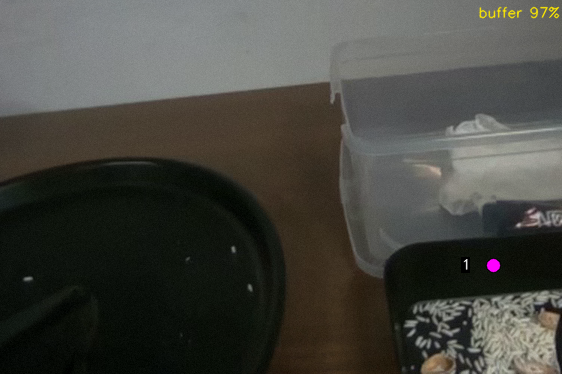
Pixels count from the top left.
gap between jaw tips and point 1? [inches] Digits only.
9.0
